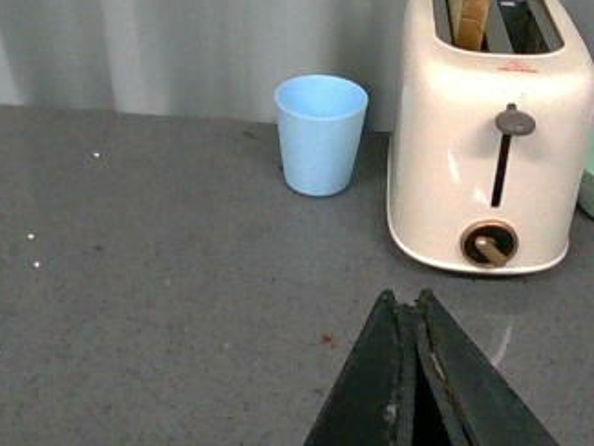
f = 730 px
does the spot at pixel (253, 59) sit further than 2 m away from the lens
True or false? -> False
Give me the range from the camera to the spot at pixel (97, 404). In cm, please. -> That's 44 cm.
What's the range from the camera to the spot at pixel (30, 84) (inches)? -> Approximately 29 in.
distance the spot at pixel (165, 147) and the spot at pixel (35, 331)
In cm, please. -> Just about 25 cm.
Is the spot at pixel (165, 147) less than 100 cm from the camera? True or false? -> True
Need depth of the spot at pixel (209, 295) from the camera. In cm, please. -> About 52 cm from the camera.
